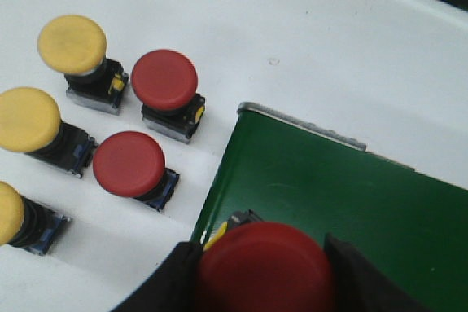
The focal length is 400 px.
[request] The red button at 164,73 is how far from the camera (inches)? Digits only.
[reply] 9.2
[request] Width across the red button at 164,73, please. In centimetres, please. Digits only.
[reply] 3.7
